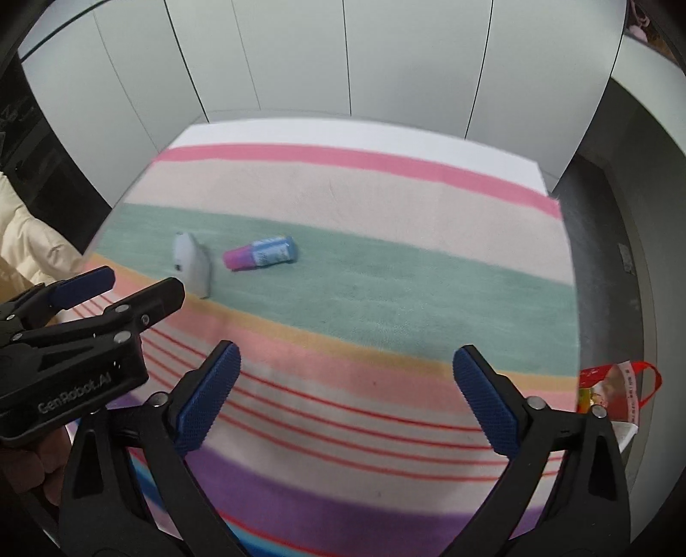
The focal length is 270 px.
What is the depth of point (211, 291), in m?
0.20
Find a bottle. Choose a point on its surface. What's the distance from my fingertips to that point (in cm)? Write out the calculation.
Where the fingertips would meet: pixel (346, 343), depth: about 12.9 cm
Bottle: pixel (260, 253), depth: about 19.1 cm
Forward = object depth - fingertip depth = 19.1 - 12.9 = 6.2 cm
Right of the fingertips: about -6.4 cm
Down from the fingertips: about -4.9 cm
Distance = sqrt(forward^2 + right^2 + down^2) = sqrt(6.2^2 + (-6.4)^2 + (-4.9)^2) = 10.2 cm
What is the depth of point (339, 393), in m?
0.16
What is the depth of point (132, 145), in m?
0.83
